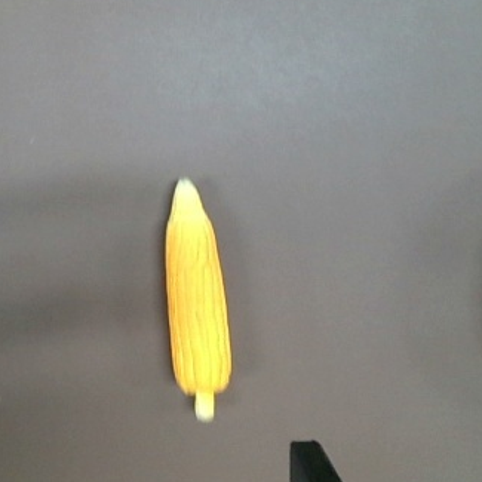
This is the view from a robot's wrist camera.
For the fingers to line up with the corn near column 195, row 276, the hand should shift 42 mm right.
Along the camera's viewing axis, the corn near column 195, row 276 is 470 mm out.
